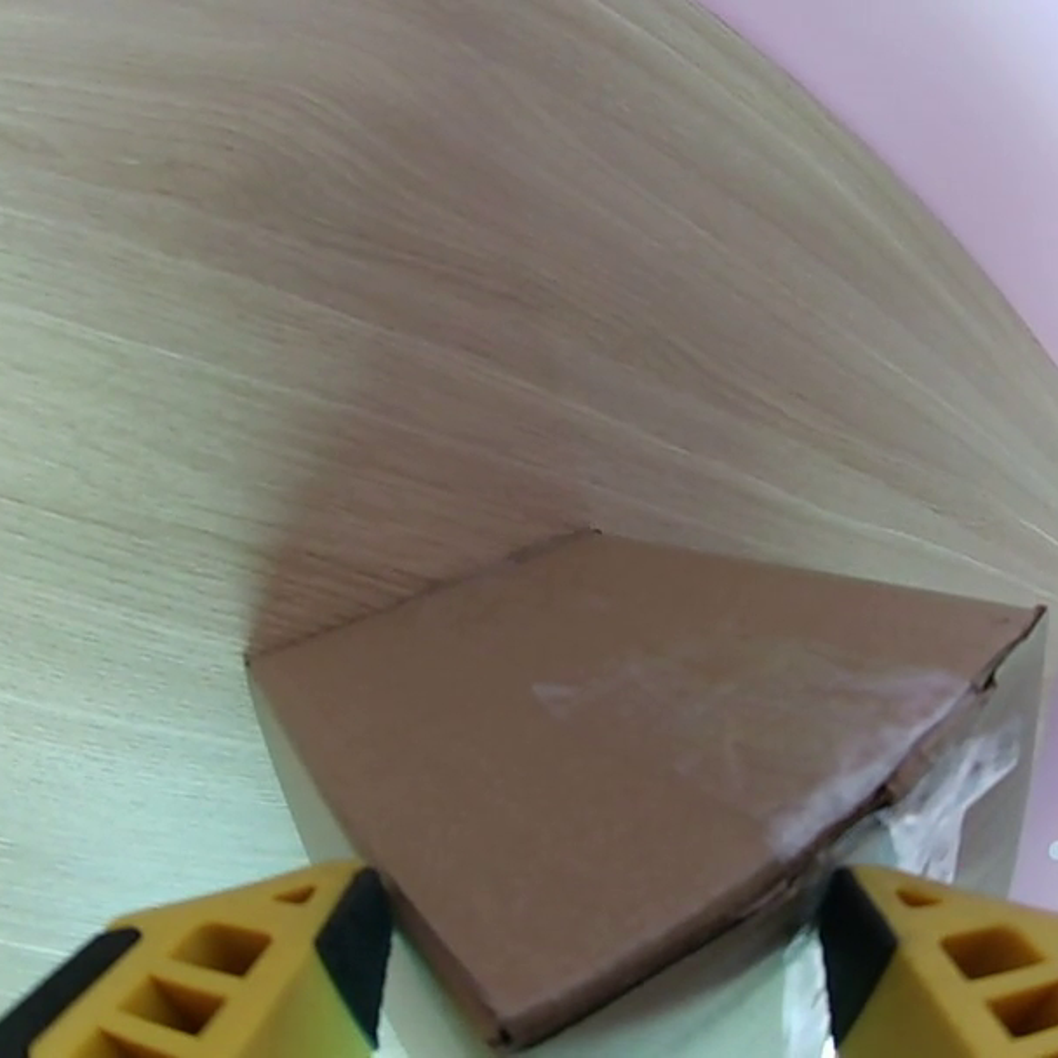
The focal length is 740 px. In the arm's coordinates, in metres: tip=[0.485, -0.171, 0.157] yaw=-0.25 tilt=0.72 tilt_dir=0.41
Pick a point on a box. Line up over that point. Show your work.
Box: pixel (599, 754)
Going straight down, the gripper lands at: (614, 898)
Gap right in the picture: about 0.012 m, ignoring height (the point only appears left of the landing spot because of the viewpoint)
Gap up in the picture: about 0.012 m
Picture right, in the arm's axes = (cos(yaw), sin(yaw)) = (cos(-0.25), sin(-0.25)) = (0.969, -0.247)
Picture up, in the arm's axes = (-sin(yaw), cos(yaw)) = (0.247, 0.969)
Move = gap right * picture right + gap up * picture up = 0.012 * (0.969, -0.247) + 0.012 * (0.247, 0.969) = (0.015, 0.009) m
Target = tip + move = (0.485, -0.171) + (0.015, 0.009) = (0.500, -0.162) m
Distance to move = sqrt(0.015^2 + 0.009^2) = 0.017 m
Lined up to begin with (within 0.02 m)? 0.017 < 0.02, so yes
